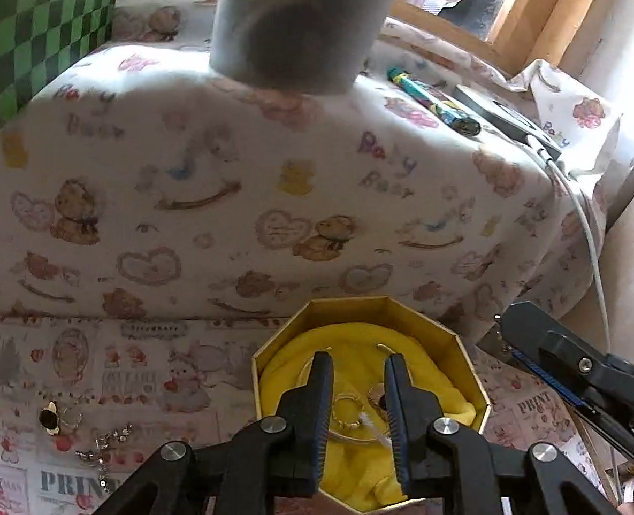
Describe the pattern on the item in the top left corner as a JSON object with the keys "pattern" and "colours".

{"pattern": "checked", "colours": ["light green", "dark green"]}

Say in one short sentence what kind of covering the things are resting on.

They are resting on pale coverings printed with cartoon characters, hearts and lettering.

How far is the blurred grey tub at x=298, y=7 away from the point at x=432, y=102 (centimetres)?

10.2 cm

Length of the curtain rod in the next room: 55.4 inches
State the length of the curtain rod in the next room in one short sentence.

The curtain rod in the next room is 55.4 inches long.

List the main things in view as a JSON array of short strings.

["octagonal box", "yellow cloth", "bangles", "small pieces of jewellery", "grey container", "green tube-shaped item", "white cable", "printed fabric", "black gripper"]

